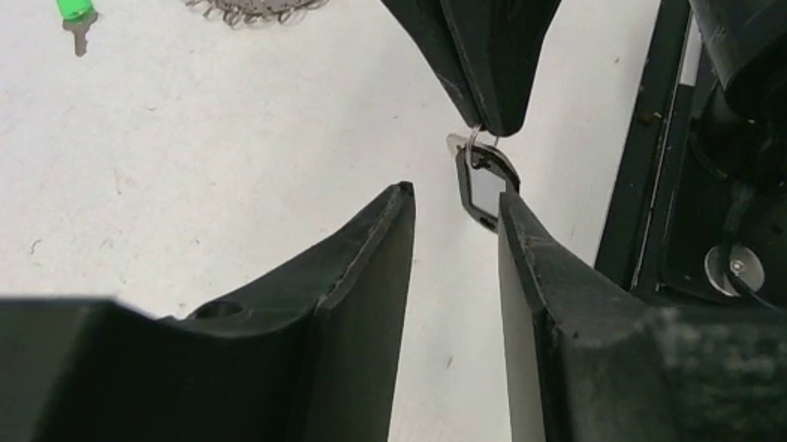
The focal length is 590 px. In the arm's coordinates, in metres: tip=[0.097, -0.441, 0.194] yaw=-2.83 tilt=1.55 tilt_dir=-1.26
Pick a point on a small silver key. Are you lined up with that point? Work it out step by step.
Small silver key: at (78, 26)
Where the gripper would land, going straight down: (452, 201)
Gap right in the image ≈ -0.314 m
Gap up in the image ≈ 0.263 m
Image right, in the arm's axes = (cos(yaw), sin(yaw)) = (cos(-2.83), sin(-2.83)) = (-0.952, -0.307)
Image up, in the arm's axes = (-sin(yaw), cos(yaw)) = (0.307, -0.952)
Move = gap right × image right + gap up × image up = -0.314 × (-0.952, -0.307) + 0.263 × (0.307, -0.952) = (0.380, -0.154) m
Target = tip + move = (0.097, -0.441) + (0.380, -0.154) = (0.477, -0.595) m
Distance to move = √(0.380² + (-0.154)²) = 0.410 m
Lined up (within 0.02 m)? 0.410 ≥ 0.02, so no
